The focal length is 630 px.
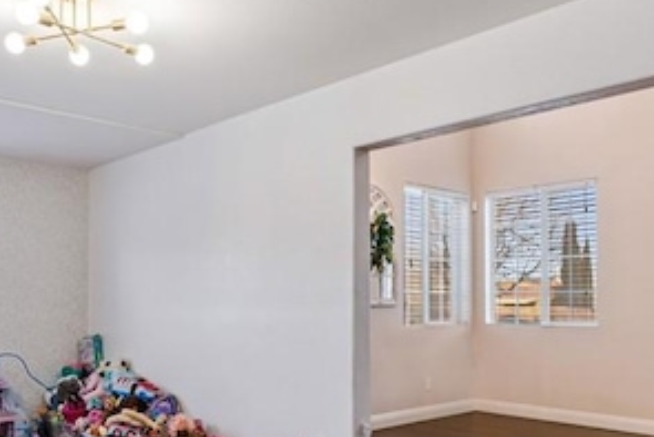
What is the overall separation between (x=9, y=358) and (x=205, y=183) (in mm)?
2440

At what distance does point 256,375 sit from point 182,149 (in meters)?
1.94

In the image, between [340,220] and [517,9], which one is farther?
[340,220]

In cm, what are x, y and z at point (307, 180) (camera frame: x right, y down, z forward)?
(-15, -22, 407)

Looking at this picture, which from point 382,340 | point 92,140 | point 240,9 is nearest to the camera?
point 240,9

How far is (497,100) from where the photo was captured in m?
3.28

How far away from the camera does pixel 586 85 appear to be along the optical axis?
3.02m

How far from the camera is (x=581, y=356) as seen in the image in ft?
22.1

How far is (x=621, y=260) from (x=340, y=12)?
4712 mm

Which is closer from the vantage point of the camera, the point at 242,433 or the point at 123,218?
the point at 242,433

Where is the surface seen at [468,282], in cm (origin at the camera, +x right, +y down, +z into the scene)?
(156, 78, 754)

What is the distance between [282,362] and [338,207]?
106 cm

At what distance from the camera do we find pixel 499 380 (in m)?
7.29

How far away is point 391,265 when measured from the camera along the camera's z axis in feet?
21.5

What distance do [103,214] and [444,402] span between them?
418 centimetres

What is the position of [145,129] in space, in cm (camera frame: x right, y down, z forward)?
(-140, -67, 477)

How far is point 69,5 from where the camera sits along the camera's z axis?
2688mm

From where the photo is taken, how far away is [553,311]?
23.1ft

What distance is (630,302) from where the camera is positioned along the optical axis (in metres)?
6.53

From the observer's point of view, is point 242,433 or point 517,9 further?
point 242,433

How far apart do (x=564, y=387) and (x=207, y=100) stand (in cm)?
484

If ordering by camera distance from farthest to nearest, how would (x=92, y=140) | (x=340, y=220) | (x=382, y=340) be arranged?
(x=382, y=340) → (x=92, y=140) → (x=340, y=220)

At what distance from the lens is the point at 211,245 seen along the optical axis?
15.3 feet
